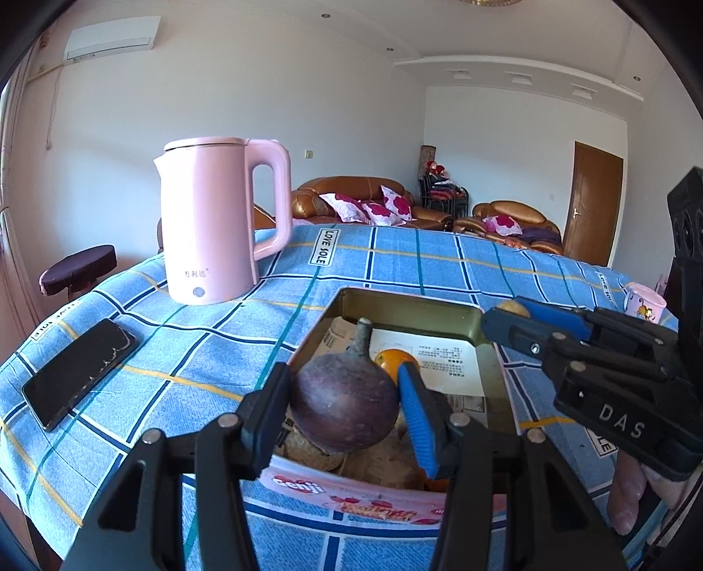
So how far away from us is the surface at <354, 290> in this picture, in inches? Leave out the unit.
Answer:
10.9
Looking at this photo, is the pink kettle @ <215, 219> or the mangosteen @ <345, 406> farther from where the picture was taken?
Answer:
pink kettle
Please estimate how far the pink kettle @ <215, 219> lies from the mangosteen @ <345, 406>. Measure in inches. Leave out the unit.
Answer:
11.4
